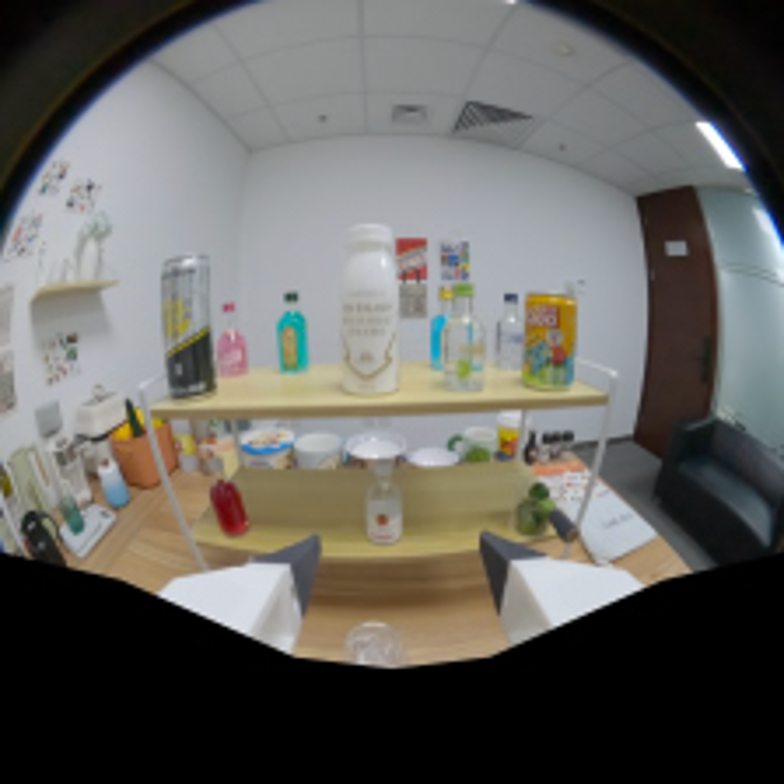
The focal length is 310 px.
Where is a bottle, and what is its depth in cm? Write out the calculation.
Position in the image: (369, 299)
Endpoints: (344, 309), (397, 309)
Span in the image = 397 − 344 = 53 px
Real span ≈ 4.4 cm
Distance = focal length × real span / span in the image = 310 × 4.4 / 53 = 25.7 cm
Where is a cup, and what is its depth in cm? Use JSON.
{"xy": [309, 456], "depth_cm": 67.7}
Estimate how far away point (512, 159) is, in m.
1.73
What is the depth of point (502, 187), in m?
1.80
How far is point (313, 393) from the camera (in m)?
0.28
